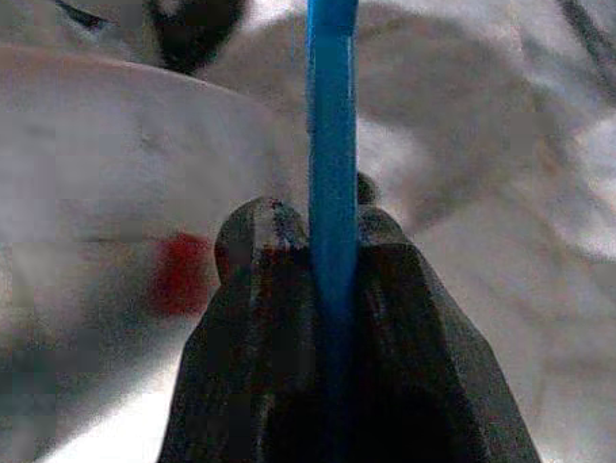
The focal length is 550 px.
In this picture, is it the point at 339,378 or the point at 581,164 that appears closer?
the point at 339,378

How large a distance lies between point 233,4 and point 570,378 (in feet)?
1.853

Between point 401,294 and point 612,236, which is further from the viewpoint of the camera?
point 612,236

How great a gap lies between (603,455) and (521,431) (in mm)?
683

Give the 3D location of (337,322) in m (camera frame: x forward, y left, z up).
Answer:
(0.070, -0.004, -0.012)

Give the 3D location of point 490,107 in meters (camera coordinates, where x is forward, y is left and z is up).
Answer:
(0.611, -0.199, 0.136)

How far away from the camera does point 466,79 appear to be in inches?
24.02

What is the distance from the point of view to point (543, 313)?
62.9 cm

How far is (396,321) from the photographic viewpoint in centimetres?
6.5

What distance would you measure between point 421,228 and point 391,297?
572mm

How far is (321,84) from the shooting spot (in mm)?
73

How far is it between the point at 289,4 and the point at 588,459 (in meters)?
0.607

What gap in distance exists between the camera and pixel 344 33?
7.3 centimetres

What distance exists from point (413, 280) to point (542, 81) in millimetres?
612

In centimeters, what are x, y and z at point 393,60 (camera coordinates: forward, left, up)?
(61.3, -9.4, 19.0)

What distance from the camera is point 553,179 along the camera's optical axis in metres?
0.616

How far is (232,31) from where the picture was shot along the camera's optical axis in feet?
2.031

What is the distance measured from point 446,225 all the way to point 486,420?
0.581m

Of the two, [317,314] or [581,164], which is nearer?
[317,314]

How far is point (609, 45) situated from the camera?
1.970 ft

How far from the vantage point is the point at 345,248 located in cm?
7.2
